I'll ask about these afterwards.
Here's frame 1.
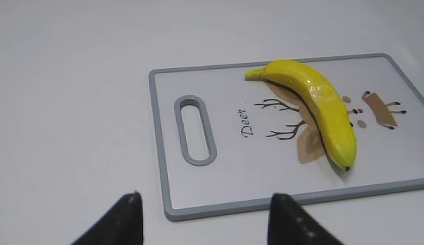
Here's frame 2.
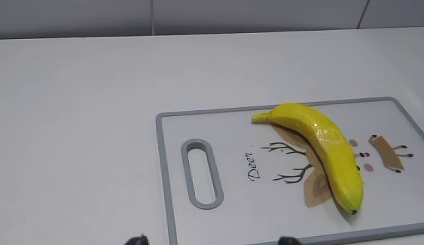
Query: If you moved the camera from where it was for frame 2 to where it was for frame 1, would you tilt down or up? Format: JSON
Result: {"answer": "down"}
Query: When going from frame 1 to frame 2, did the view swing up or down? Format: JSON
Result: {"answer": "up"}
